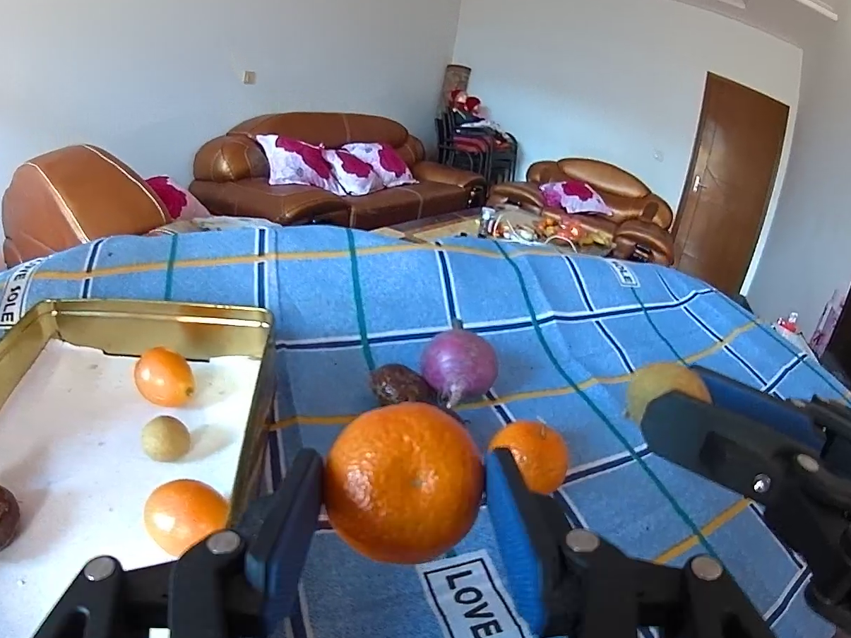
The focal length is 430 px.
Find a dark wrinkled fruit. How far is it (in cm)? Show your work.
Position in the image: (400, 381)
Endpoints: (370, 385), (429, 384)
Size in pixels = sqrt((429 - 370)^2 + (385 - 384)^2) = 59 px
Actual size: about 3.9 cm
Depth = focal length * actual size / size in pixels = 430 * 3.9 / 59 = 28.4 cm
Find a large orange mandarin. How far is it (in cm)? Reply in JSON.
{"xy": [403, 482], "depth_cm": 10.5}
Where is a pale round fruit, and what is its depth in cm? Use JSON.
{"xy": [167, 436], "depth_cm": 20.1}
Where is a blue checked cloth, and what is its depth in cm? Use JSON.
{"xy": [558, 319], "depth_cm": 38.2}
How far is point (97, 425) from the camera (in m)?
0.215
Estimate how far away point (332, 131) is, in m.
2.700
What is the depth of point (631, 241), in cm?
282.6
